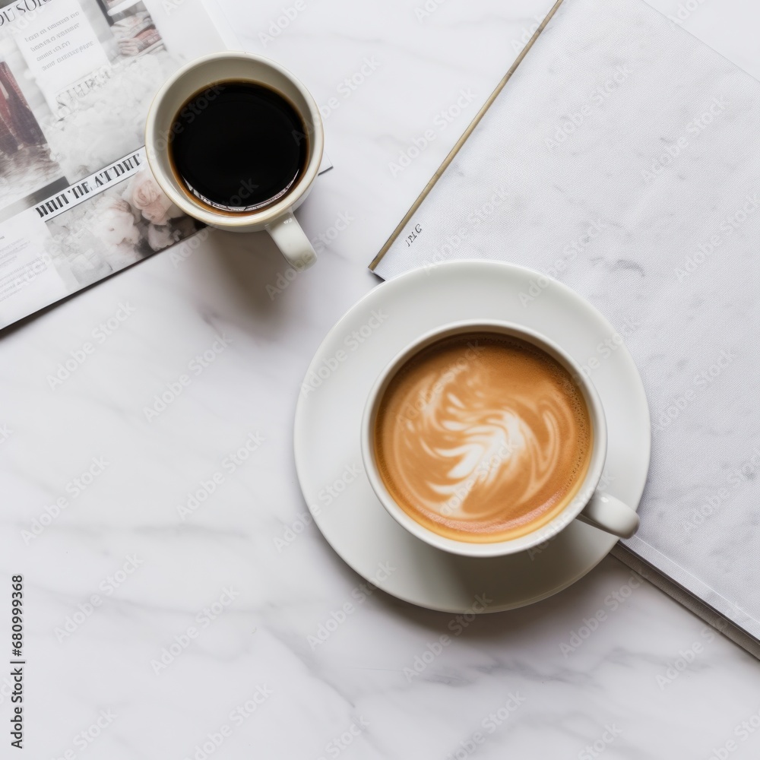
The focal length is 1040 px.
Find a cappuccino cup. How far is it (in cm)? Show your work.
Position in the image: (489, 441)
Edges: (372, 388), (637, 516)
Apparent size = √((637 − 372)² + (516 − 388)²) = 294 px
Actual size ≈ 12.5 cm
Depth = focal length × actual size ÷ apparent size = 1040 × 12.5 ÷ 294 = 44.2 cm
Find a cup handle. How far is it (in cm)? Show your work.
Position in the image: (609, 515)
Edges: (586, 505), (638, 527)
Apparent size = √((638 − 586)² + (527 − 505)²) = 56 px
Actual size ≈ 2.2 cm
Depth = focal length × actual size ÷ apparent size = 1040 × 2.2 ÷ 56 = 40.9 cm
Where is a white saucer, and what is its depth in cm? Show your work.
Position in the image: (349, 398)
Edges: (376, 584), (537, 273)
Apparent size = √((537 − 376)² + (584 − 273)²) = 350 px
Actual size ≈ 15.6 cm
Depth = focal length × actual size ÷ apparent size = 1040 × 15.6 ÷ 350 = 46.4 cm
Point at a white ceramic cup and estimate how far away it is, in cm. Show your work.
Position in the image: (575, 509)
Edges: (375, 384), (637, 523)
Apparent size = √((637 − 375)² + (523 − 384)²) = 297 px
Actual size ≈ 12.0 cm
Depth = focal length × actual size ÷ apparent size = 1040 × 12.0 ÷ 297 = 42.0 cm
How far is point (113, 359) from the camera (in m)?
0.498
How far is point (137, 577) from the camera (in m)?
0.501
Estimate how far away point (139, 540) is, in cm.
50.0
